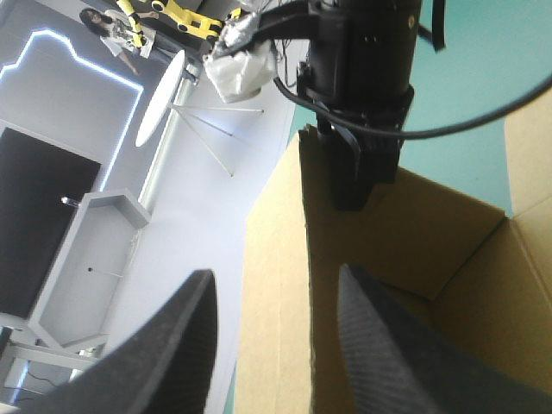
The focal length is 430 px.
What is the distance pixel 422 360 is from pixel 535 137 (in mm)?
317

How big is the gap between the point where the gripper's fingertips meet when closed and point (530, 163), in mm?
284

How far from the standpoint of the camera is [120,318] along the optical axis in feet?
13.036

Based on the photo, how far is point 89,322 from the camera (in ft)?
13.546

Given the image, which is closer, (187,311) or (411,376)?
(411,376)

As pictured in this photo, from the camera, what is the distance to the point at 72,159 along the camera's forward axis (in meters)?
4.171

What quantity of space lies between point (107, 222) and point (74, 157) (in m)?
0.727

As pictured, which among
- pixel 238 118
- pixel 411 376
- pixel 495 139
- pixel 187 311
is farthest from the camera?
pixel 238 118

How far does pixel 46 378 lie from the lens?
4.210 metres

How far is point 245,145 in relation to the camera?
3160mm

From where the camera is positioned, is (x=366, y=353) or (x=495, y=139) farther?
(x=495, y=139)

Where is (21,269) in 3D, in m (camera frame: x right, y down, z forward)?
(-2.284, 0.768, 3.935)

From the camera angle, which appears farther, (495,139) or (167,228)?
(167,228)

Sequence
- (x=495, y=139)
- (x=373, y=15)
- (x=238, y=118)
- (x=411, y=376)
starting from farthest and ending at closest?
(x=238, y=118) > (x=495, y=139) > (x=373, y=15) > (x=411, y=376)

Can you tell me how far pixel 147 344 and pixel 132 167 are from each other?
14.814ft

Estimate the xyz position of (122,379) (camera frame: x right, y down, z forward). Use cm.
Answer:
(-2.4, 3.1, 6.8)

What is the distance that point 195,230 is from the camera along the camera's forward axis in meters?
3.327

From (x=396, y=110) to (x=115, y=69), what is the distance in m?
4.470

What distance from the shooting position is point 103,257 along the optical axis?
4333mm

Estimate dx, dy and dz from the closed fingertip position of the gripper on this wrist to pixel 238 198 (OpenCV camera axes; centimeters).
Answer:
(-23.3, 5.9, 277.9)

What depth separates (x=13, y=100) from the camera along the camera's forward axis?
12.809 feet

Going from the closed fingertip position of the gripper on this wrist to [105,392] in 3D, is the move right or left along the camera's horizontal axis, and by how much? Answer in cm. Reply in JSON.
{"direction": "left", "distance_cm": 2.7}

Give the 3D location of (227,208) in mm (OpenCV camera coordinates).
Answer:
(-316, 160, 2982)

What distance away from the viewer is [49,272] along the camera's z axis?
4087 mm

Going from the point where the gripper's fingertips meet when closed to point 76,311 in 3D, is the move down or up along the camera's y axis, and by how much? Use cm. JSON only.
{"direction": "down", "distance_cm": 117.2}

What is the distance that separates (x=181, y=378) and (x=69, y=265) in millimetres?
4595

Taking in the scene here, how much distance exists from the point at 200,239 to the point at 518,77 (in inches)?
115.08
